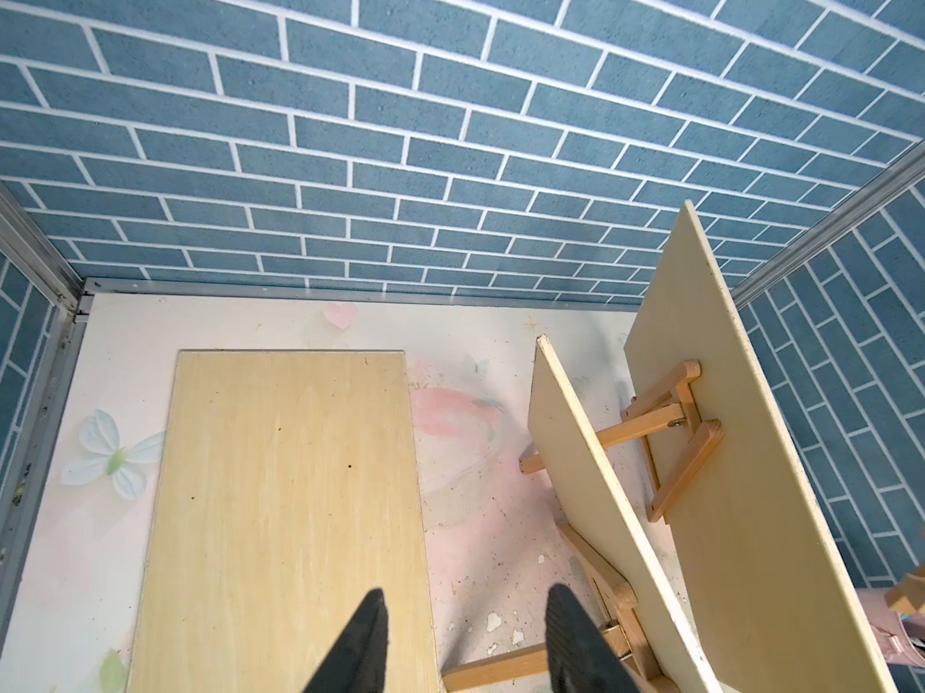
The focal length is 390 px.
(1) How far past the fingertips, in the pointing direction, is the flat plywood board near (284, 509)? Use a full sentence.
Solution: Ignoring sideways offset, the flat plywood board near (284, 509) is ahead of the fingertips along the gripper's pointing direction by 29 cm.
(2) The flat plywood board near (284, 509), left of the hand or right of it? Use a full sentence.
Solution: Measured against the claw, the flat plywood board near (284, 509) lies left.
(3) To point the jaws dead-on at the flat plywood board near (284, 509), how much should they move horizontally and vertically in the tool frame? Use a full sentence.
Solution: To line the gripper up with the flat plywood board near (284, 509) in its own frame, it should move 22 cm left and 26 cm down.
